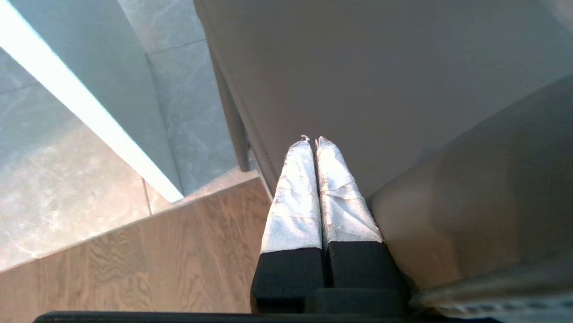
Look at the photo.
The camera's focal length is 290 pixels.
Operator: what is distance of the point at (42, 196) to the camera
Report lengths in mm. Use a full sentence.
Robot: The estimated depth of the point at (42, 196) from the camera is 821 mm.
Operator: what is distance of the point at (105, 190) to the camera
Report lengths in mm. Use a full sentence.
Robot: The estimated depth of the point at (105, 190) from the camera is 840 mm.
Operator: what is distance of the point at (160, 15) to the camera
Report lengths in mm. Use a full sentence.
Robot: The estimated depth of the point at (160, 15) from the camera is 1115 mm.
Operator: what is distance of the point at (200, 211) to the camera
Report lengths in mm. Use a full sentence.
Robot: The estimated depth of the point at (200, 211) from the camera is 831 mm.
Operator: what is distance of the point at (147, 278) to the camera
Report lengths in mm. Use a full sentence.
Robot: The estimated depth of the point at (147, 278) from the camera is 753 mm.
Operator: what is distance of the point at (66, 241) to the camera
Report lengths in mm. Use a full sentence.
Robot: The estimated depth of the point at (66, 241) from the camera is 776 mm.
